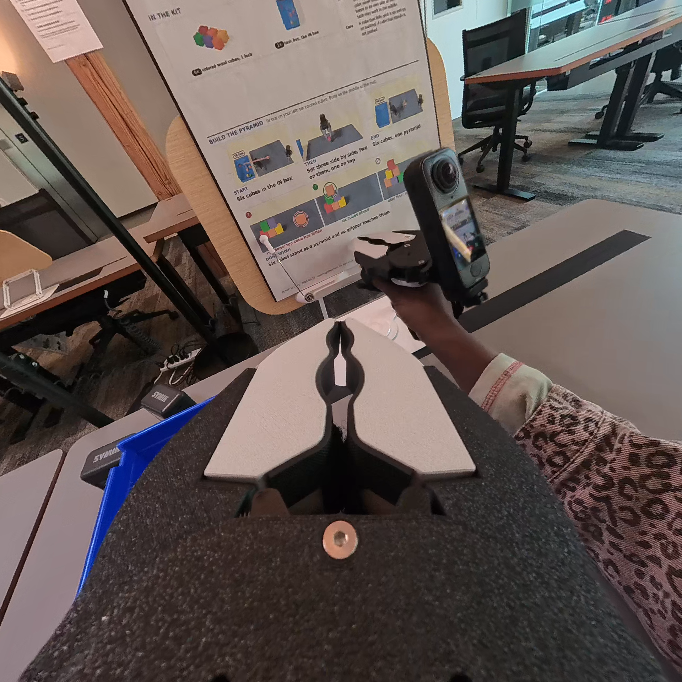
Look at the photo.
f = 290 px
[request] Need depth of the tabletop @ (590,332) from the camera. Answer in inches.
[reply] 16.5
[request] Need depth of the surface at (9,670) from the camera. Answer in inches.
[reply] 12.0
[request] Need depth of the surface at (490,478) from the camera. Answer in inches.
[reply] 2.5
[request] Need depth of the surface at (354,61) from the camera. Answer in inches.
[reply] 12.3
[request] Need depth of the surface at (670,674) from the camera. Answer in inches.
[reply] 8.3
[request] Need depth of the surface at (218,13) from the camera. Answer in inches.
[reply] 10.5
